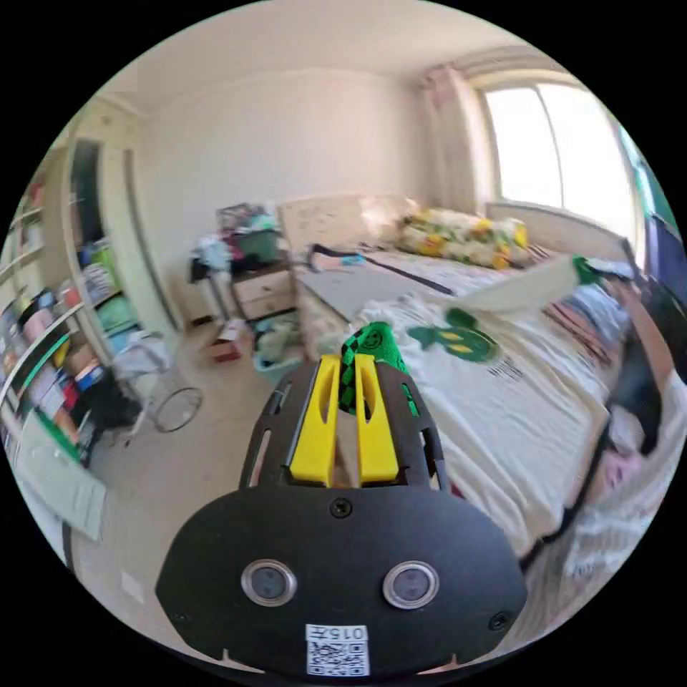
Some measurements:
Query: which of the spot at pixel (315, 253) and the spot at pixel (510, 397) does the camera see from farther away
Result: The spot at pixel (315, 253).
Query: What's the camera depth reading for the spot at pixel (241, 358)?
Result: 168.8 centimetres.
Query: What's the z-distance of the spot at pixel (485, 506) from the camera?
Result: 21.5 centimetres.
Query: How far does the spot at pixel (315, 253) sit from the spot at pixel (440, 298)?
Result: 142.3 centimetres.
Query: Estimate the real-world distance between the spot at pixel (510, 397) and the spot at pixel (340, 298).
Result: 87.2 centimetres.
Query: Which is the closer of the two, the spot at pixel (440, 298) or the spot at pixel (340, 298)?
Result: The spot at pixel (440, 298).
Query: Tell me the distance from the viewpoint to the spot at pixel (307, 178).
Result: 196.9 centimetres.
